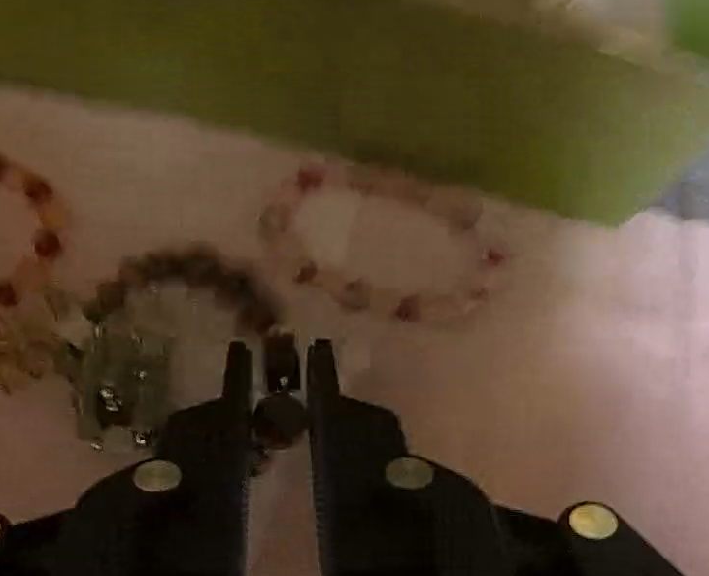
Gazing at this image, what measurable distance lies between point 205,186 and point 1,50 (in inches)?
3.09

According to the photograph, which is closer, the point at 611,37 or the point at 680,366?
the point at 611,37

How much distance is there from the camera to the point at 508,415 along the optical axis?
146 mm

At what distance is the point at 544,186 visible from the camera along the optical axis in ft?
0.49

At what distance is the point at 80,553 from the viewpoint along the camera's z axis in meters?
0.06

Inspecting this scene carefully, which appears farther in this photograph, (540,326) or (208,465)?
(540,326)

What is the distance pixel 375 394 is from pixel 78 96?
12.7 centimetres

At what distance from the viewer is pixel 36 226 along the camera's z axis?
0.15 metres

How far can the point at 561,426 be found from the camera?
14.6 centimetres

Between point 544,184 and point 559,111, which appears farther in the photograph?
point 544,184

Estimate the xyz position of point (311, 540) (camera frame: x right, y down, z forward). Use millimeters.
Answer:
(-9, 61, 136)

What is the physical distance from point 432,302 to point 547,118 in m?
0.06

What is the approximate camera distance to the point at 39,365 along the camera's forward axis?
142 mm

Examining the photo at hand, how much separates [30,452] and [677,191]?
0.20 metres

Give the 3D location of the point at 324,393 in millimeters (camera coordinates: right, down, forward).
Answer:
(-5, 19, 104)

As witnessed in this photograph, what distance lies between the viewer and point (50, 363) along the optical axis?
0.465 feet

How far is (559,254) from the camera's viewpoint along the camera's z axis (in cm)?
15.9

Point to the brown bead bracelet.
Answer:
(185, 289)
